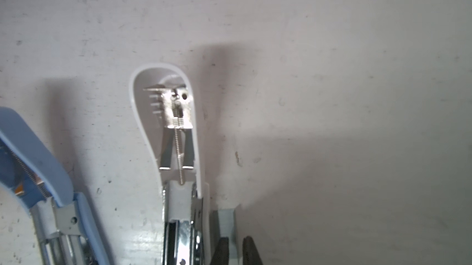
### Lateral shift needed to align the end effector with the blue stapler? Reply in plain English.
Looks like 86 mm to the left.

### From where this photo was taken, how far away is the blue stapler? Reply in plain English.
The blue stapler sits about 104 mm away.

### wrist cam: the blue stapler above or below the jaws' center line, how far
Reply in plain English.
A correction of 16 mm down.

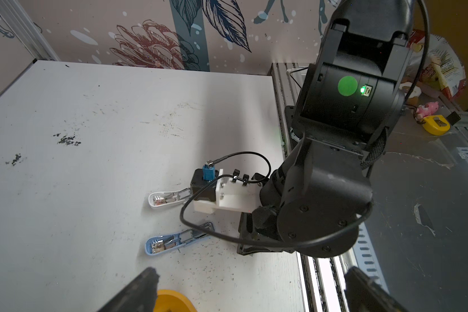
### Lateral shift needed to align the end effector with the yellow tray at pixel x=171, y=301? Reply in plain English.
Looks like 103 mm to the left.

### From where this photo was taken, how far away is the yellow tray at pixel x=171, y=301? Reply in plain English.
The yellow tray at pixel x=171, y=301 sits about 255 mm away.

### wrist cam: the yellow tray at pixel x=171, y=301 above or below the jaws' center line, how far
Reply in plain English.
A correction of 178 mm down.

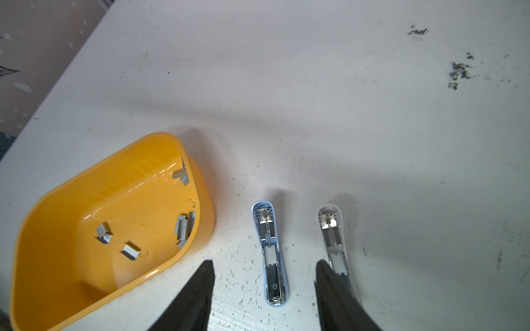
### Lateral shift needed to align the end effector with the yellow tray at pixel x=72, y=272? Reply in plain English.
Looks like 272 mm to the left.

### From where this photo was taken, how far away is the yellow tray? Reply in plain English.
The yellow tray sits about 266 mm away.

### wrist cam: the yellow tray above or below the jaws' center line, how far
Reply in plain English.
A correction of 164 mm down.

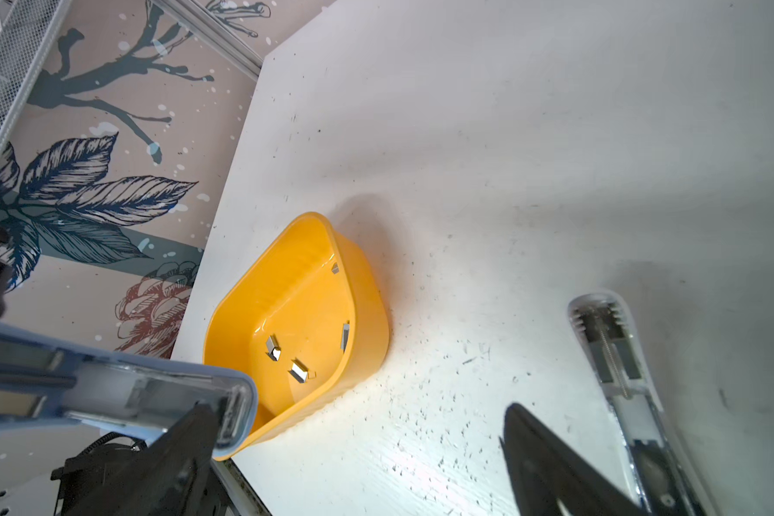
### Lateral shift needed to align the end effector with the yellow tray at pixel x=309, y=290? Reply in plain English.
Looks like 56 mm to the left.

### From where this photo was taken, how far away is the yellow tray? Reply in plain English.
The yellow tray sits about 356 mm away.

